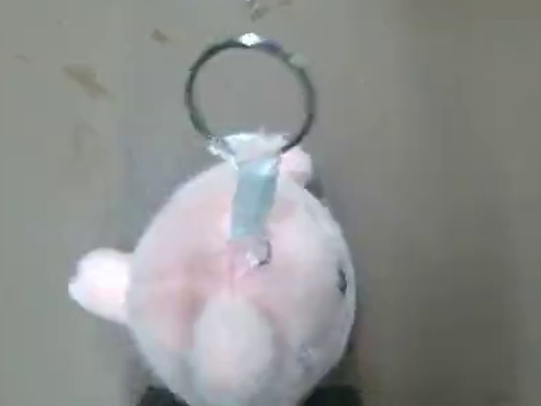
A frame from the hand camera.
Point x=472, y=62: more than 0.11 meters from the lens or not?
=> yes
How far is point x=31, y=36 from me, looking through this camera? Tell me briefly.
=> In camera coordinates, point x=31, y=36 has a depth of 0.231 meters.
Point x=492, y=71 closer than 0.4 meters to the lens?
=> yes
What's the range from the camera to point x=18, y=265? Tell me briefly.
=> Judging by eye, point x=18, y=265 is 0.212 meters from the camera.
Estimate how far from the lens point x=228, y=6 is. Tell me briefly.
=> From the lens, point x=228, y=6 is about 0.229 meters away.
